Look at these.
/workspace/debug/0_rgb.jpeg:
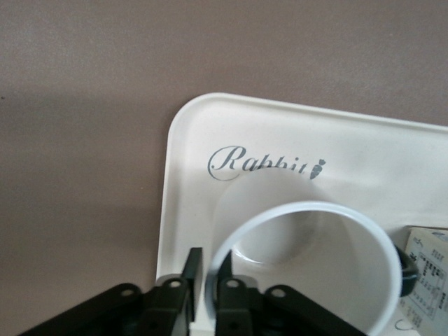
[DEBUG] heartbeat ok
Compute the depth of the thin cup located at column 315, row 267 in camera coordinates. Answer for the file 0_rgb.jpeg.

19.6 centimetres

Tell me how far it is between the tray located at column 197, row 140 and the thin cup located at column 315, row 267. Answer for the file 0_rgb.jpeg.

12.5 centimetres

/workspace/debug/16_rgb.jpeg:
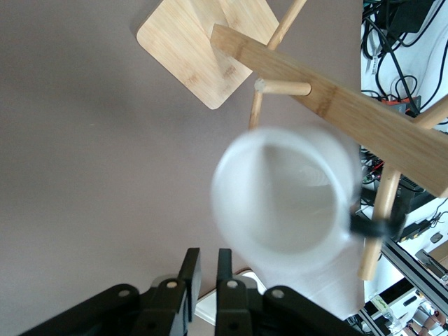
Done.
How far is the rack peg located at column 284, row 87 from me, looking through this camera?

19.4 centimetres

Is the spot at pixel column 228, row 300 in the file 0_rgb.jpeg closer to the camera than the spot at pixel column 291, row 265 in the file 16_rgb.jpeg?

yep

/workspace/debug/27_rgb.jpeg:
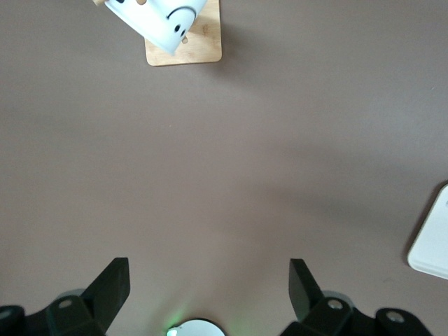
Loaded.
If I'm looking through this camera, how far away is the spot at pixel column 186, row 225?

66.9 centimetres

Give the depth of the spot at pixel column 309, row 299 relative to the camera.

11.4 centimetres

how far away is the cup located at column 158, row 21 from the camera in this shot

32.6 centimetres

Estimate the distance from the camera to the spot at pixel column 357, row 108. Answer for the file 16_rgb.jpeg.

17.5 centimetres

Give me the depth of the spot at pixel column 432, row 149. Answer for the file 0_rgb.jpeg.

20.2 centimetres

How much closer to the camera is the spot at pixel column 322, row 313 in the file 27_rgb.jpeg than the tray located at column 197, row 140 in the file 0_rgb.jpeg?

9.1 centimetres

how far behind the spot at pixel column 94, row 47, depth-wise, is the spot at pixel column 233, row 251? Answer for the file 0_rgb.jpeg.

3.7 centimetres

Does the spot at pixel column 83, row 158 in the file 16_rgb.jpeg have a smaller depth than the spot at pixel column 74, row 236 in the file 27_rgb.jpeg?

yep

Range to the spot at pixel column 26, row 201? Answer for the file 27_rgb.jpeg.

70.3 centimetres

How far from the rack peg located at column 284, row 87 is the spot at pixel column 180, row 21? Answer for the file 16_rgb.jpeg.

22.2 centimetres

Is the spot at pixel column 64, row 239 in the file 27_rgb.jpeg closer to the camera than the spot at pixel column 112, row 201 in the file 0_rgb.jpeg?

nope

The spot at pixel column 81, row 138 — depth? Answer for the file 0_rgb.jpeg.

19.2 centimetres

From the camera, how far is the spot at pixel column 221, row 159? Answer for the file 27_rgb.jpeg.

61.8 centimetres

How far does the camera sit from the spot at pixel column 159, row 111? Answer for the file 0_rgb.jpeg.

18.9 centimetres

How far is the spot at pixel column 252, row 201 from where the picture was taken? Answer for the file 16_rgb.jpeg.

25.8 centimetres

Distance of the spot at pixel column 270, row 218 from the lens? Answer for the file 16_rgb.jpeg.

25.2 centimetres

